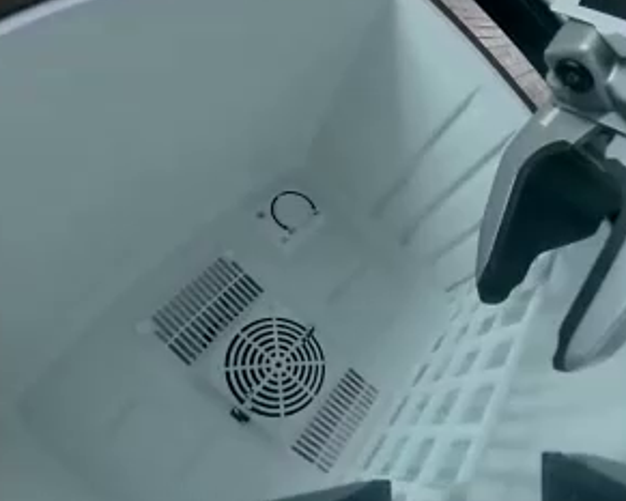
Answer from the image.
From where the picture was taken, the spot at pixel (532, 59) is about 172 millimeters away.
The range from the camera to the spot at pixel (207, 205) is 277 millimeters.
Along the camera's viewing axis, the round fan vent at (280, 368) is 258 millimeters out.
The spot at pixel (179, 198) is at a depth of 252 millimeters.
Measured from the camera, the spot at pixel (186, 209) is 262 millimeters away.
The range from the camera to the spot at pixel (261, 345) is 264 millimeters.
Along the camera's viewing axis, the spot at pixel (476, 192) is 238 millimeters out.
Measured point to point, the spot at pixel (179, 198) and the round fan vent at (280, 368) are 146 millimeters apart.
